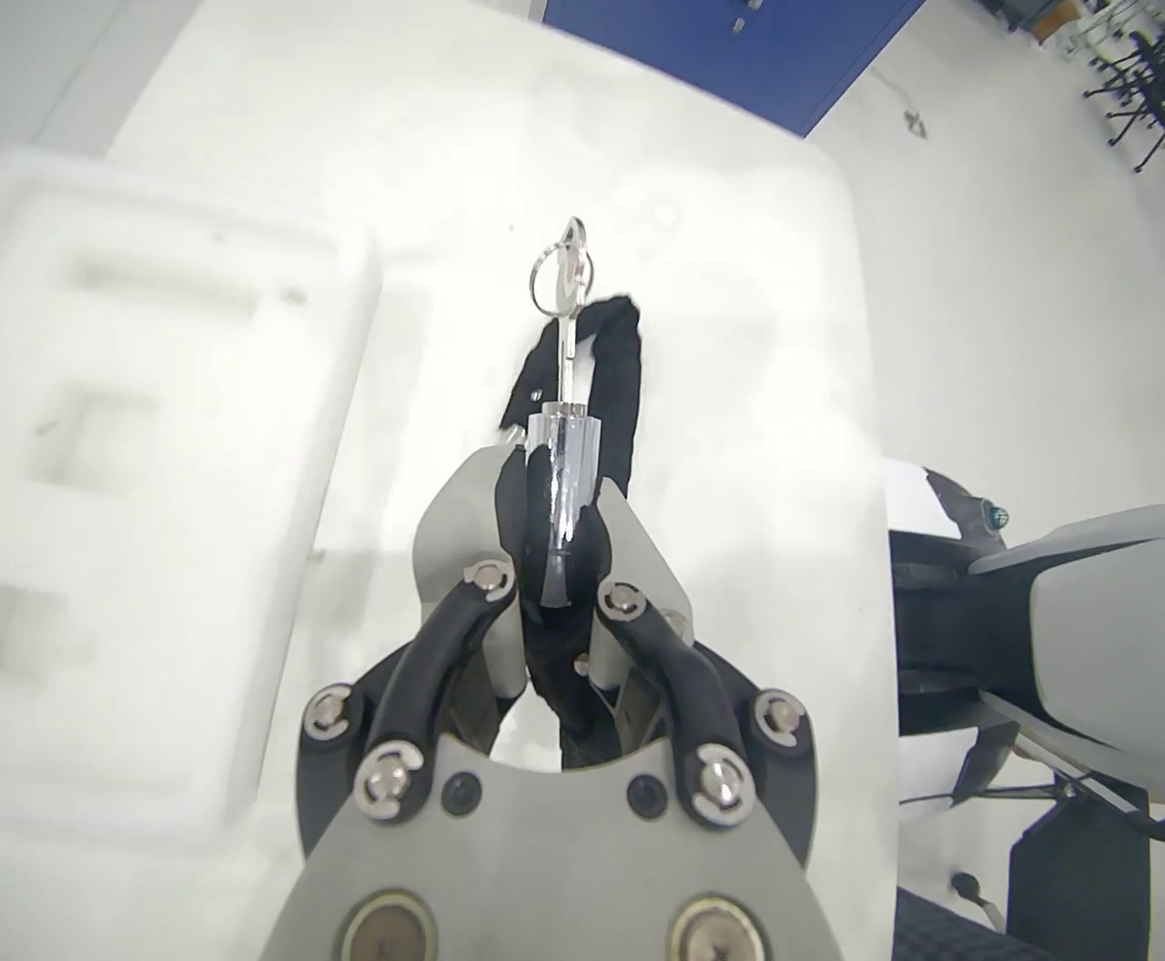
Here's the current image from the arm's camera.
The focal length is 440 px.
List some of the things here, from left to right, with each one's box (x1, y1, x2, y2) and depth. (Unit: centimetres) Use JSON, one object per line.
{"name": "white foam tray", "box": [0, 152, 381, 841], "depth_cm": 20.1}
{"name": "blue cabinet", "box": [544, 0, 922, 135], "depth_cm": 77.9}

